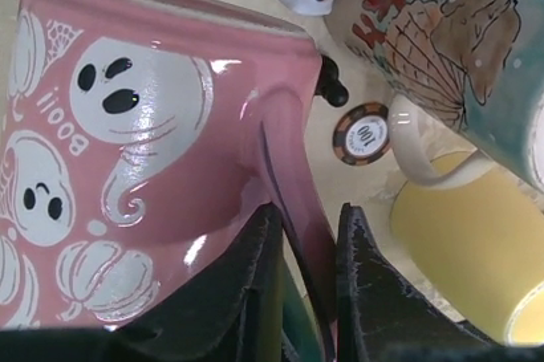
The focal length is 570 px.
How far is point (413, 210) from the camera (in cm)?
35.1
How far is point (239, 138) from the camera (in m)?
0.142
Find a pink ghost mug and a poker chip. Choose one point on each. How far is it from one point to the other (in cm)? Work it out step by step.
Pink ghost mug: at (163, 80), depth ≈ 13.5 cm
Poker chip: at (360, 139), depth ≈ 32.3 cm
Gap in the image plane ≈ 5.6 cm
Depth gap = 32.3 − 13.5 = 18.8 cm
Straight-line distance = √(gap in the image plane² + depth gap²) = √(5.6² + 18.8²) = 19.6 cm
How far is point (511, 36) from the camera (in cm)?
17.4
